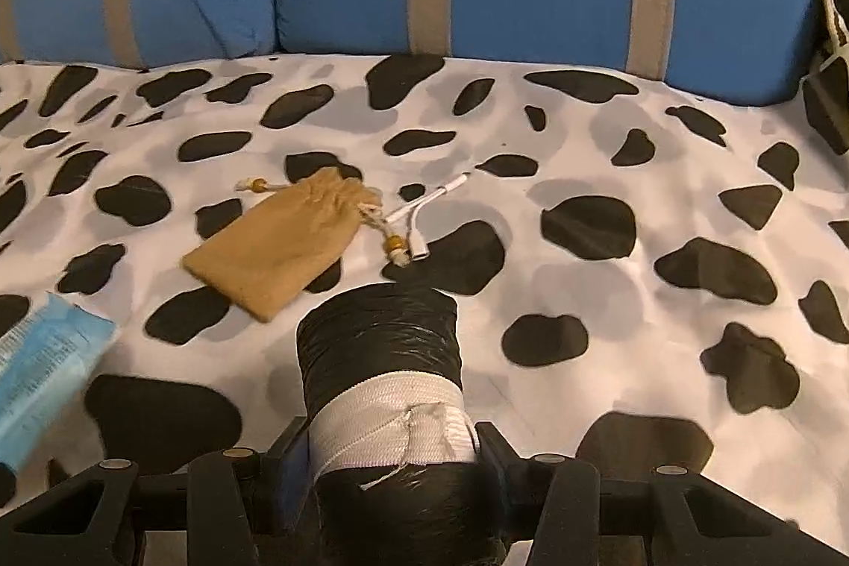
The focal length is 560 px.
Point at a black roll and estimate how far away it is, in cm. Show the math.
Position in the image: (387, 327)
Edges: (298, 359), (455, 327)
Size in pixels = √((455 − 298)² + (359 − 327)²) = 160 px
Actual size ≈ 4.2 cm
Distance = focal length × actual size ÷ size in pixels = 560 × 4.2 ÷ 160 = 14.7 cm
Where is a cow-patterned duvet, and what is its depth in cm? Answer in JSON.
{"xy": [765, 300], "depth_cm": 29.7}
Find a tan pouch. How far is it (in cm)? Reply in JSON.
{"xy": [262, 260], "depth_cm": 35.6}
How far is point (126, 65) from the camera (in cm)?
61.9
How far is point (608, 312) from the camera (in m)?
0.305
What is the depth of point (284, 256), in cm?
35.7
